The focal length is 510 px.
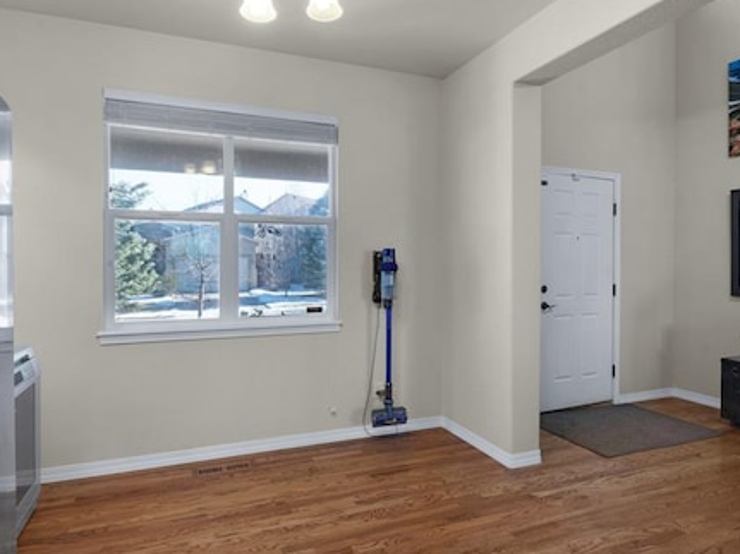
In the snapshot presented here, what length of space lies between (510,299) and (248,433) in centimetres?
200

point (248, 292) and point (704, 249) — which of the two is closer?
point (248, 292)

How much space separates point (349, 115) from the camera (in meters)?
3.77

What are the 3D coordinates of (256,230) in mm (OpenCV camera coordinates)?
(-805, -333, 3617)

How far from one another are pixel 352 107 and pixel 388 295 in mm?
1431

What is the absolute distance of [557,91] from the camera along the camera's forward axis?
4536mm

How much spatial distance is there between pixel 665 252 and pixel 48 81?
5360 mm

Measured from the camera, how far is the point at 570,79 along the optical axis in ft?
15.1

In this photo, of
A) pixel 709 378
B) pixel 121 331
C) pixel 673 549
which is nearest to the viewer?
pixel 673 549

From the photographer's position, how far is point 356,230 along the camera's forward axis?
3.82 m

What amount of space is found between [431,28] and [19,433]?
3.17 m

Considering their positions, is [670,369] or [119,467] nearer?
[119,467]

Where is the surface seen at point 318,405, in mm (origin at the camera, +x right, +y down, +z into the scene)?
(-378, 932, 3769)

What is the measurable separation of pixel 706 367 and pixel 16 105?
5828mm

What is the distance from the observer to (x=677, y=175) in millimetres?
5097

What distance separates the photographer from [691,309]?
500cm

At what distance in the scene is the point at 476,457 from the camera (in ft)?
11.6

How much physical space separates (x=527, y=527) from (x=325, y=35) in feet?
10.1

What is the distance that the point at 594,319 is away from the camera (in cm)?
480

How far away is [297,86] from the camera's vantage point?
3.62 metres

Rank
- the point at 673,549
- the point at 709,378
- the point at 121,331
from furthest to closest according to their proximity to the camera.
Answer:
the point at 709,378 > the point at 121,331 > the point at 673,549

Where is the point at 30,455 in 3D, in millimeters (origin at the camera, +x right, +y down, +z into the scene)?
(-1729, 904, 2617)

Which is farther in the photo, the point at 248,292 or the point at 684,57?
the point at 684,57
